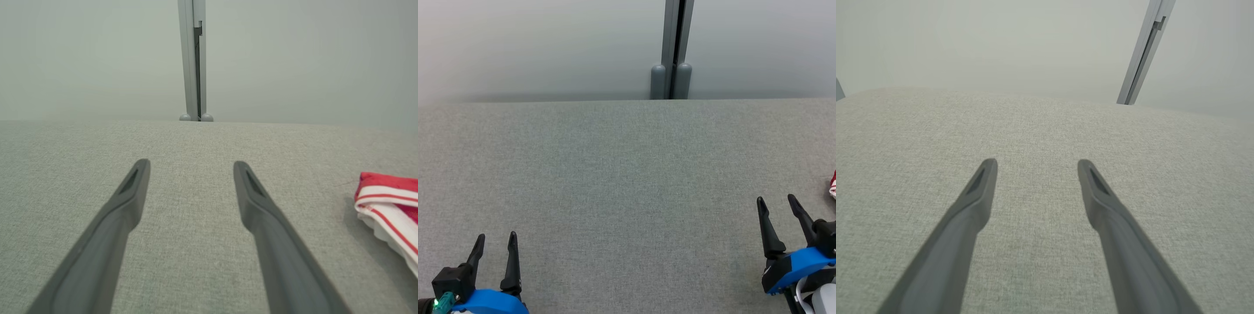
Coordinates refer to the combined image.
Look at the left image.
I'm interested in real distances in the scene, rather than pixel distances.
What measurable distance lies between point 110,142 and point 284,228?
1.041 ft

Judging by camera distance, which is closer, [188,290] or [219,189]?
[188,290]

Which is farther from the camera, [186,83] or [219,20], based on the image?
[186,83]

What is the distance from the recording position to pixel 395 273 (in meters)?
0.169

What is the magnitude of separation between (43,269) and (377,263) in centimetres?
27.1

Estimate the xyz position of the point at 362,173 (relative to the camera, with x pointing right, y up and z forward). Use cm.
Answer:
(14.3, -1.5, 20.5)

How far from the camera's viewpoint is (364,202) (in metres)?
0.183

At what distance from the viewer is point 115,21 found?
55.1 cm

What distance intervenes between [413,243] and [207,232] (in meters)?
0.151

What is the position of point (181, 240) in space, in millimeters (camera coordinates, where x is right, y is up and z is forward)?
(-24, -73, 186)

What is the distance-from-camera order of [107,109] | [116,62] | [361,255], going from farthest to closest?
[107,109]
[116,62]
[361,255]

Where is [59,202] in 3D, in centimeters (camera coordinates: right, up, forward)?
(-16.3, -4.9, 22.0)

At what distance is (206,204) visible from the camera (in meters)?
0.219

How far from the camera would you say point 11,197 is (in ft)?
0.744

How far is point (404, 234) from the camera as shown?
160 mm

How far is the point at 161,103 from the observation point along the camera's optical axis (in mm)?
672

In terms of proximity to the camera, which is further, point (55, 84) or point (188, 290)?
point (55, 84)

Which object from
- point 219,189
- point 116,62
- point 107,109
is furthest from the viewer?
point 107,109

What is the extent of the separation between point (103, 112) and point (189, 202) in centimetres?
62.7

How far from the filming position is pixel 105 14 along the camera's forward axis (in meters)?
0.544

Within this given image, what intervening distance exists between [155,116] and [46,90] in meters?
0.389

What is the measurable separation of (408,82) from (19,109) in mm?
1247

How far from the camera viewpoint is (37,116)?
746 millimetres
